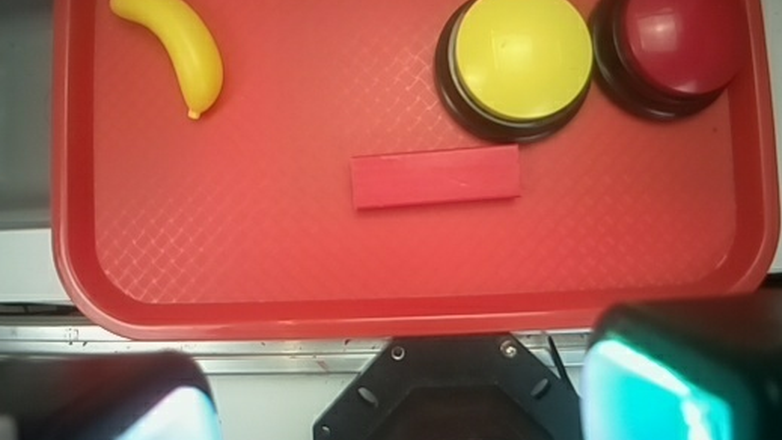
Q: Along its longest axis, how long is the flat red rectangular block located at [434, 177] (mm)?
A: About 97 millimeters.
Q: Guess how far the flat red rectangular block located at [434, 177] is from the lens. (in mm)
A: About 287 millimeters.
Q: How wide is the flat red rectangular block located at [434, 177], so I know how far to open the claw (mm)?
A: About 30 millimeters.
